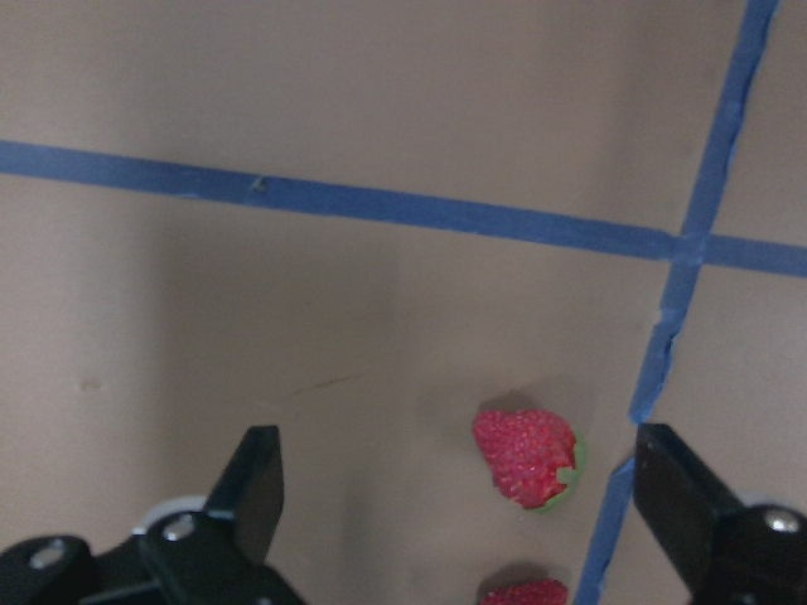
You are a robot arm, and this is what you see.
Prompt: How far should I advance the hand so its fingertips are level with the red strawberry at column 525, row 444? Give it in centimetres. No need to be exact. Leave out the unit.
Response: 2

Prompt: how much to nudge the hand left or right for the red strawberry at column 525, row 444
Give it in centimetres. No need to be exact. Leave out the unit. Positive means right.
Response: 2

